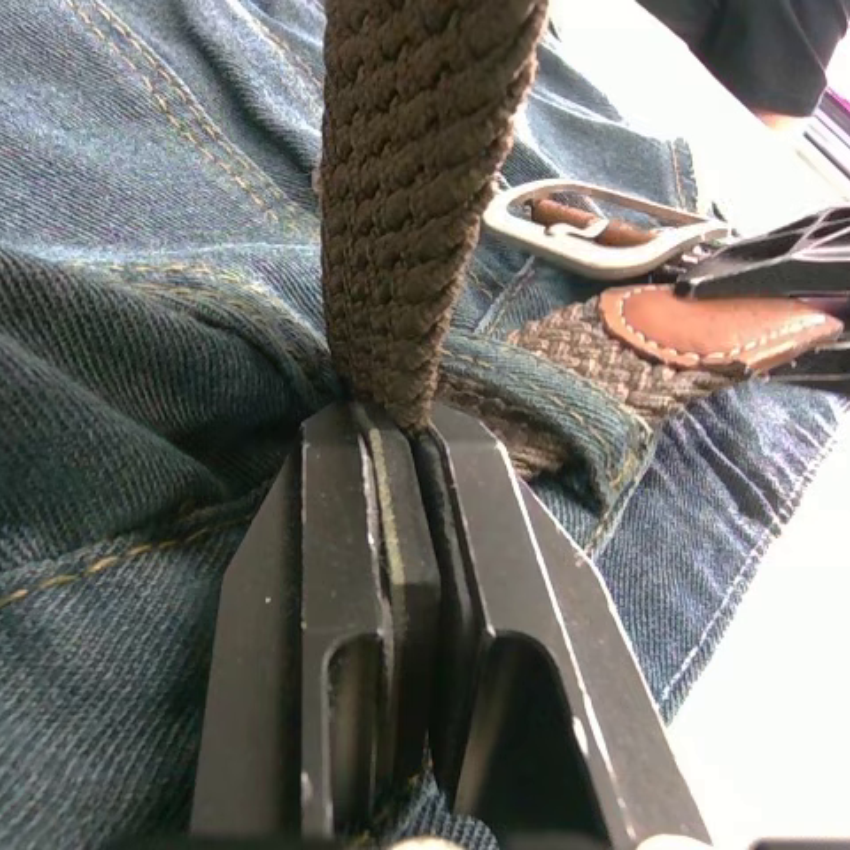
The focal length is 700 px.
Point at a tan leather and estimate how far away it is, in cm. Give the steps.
Position in the image: (728, 335)
Endpoints: (604, 318), (820, 343)
Span in pixels = sqrt((820 - 604)^2 + (343 - 318)^2) = 217 px
True span: about 3.8 cm
Distance = focal length * true span / span in pixels = 700 * 3.8 / 217 = 12.3 cm
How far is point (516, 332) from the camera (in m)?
0.135
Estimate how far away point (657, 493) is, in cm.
13.1
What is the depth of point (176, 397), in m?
0.087
